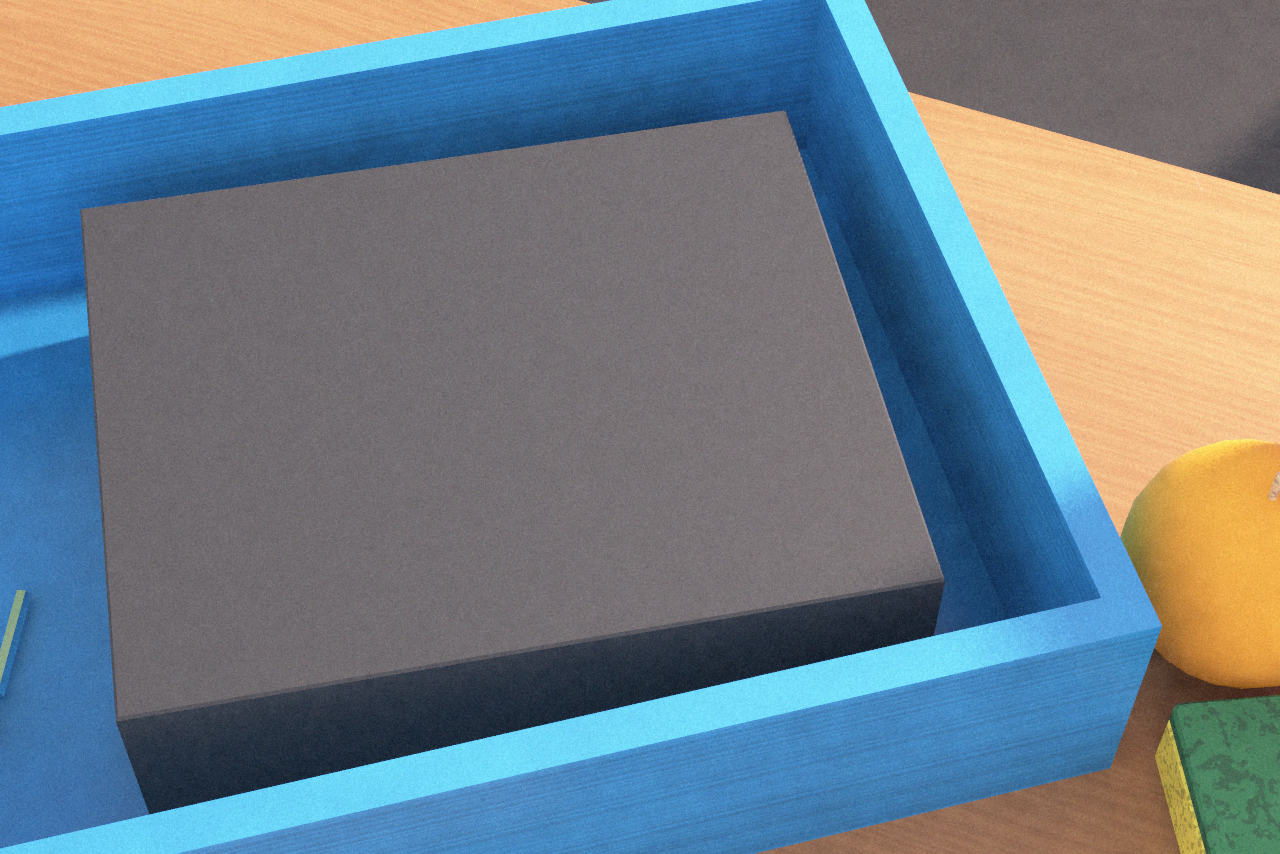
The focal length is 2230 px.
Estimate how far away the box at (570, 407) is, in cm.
62.2
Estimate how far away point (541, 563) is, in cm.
59.4
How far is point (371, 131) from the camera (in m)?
0.706
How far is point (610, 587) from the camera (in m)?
0.589
